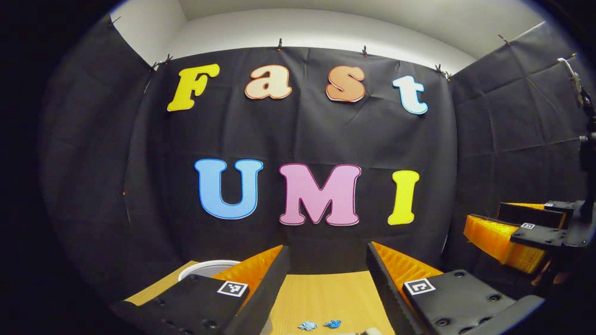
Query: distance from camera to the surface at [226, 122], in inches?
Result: I'd say 24.5 in.
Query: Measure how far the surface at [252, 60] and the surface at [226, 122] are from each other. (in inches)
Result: Best guess: 11.6 in.
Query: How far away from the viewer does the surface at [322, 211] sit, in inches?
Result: It's about 24.7 in away.
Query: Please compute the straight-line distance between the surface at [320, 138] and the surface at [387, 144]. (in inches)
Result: Straight line: 9.5 in.
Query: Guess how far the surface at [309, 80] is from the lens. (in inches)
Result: The camera is 24.2 in from the surface at [309, 80].
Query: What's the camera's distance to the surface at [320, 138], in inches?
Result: The camera is 24.5 in from the surface at [320, 138].
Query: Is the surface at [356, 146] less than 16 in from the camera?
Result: Nope.
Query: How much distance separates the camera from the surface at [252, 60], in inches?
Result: It's 24.4 in away.
